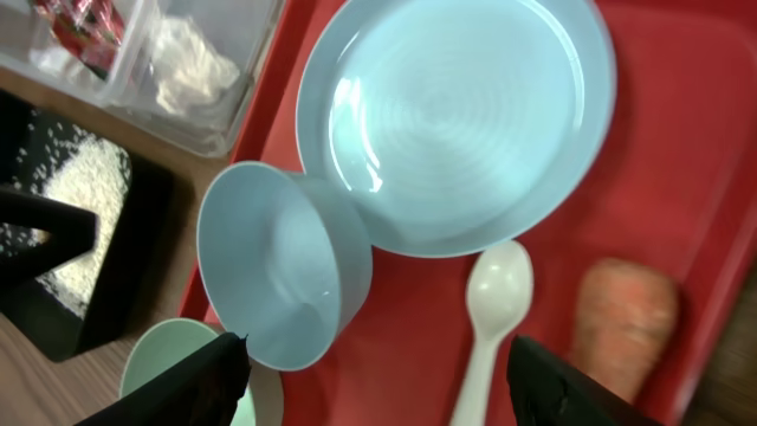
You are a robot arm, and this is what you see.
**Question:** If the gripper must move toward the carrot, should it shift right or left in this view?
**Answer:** right

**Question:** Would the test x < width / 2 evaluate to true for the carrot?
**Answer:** no

